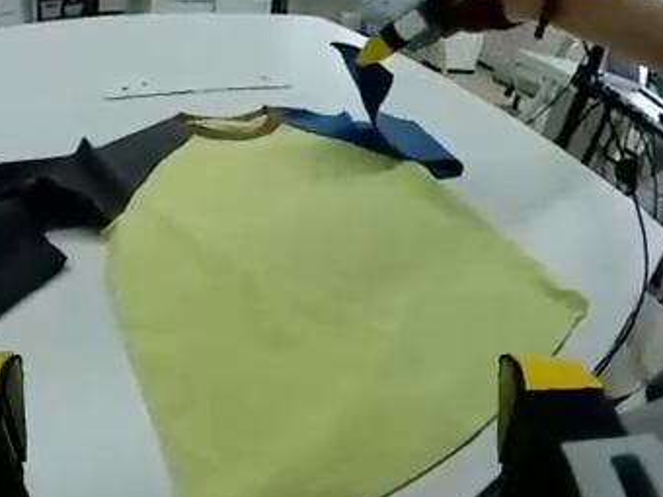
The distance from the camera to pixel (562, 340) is 0.313 m.
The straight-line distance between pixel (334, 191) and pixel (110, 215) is 0.210 m.
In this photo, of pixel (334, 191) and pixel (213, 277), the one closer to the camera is pixel (213, 277).
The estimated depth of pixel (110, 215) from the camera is 0.295 m.
